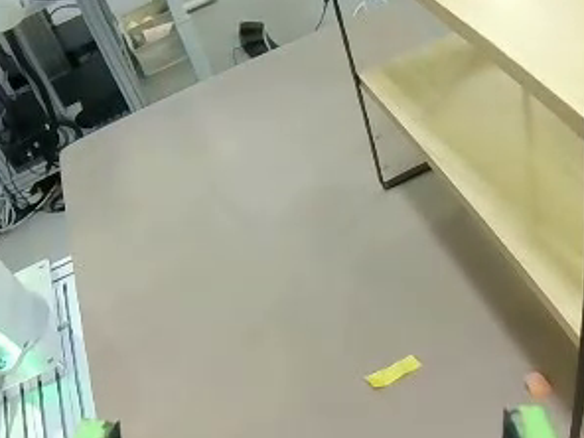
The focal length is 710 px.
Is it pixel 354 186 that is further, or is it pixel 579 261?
pixel 354 186

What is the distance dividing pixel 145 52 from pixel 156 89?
11.13 inches

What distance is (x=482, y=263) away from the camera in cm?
71.7

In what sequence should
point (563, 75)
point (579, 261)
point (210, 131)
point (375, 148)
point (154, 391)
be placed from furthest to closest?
point (210, 131) → point (375, 148) → point (154, 391) → point (579, 261) → point (563, 75)

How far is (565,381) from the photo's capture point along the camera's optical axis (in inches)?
23.45

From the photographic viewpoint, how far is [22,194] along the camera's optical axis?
2.471 meters

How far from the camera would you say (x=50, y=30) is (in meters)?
2.755

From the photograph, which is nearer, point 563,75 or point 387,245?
point 563,75

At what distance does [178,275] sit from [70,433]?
269 mm

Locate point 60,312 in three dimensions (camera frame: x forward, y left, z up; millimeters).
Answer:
(1036, 352, -143)

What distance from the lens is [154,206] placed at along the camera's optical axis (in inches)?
36.78

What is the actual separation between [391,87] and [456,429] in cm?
33.3

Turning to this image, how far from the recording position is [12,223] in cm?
248.7

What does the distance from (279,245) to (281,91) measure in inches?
12.05

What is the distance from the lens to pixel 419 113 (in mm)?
655

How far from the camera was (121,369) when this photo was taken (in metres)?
0.753

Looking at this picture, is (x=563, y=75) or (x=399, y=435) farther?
(x=399, y=435)

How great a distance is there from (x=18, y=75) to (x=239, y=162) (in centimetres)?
202.5

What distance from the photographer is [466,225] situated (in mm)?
759

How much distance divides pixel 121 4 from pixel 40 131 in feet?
4.060

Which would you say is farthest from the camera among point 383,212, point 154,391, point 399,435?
point 383,212

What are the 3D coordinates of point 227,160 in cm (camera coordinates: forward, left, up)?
(95.7, 8.7, 7.9)

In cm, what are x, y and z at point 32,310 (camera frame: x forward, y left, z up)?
(100.3, 38.4, -13.7)
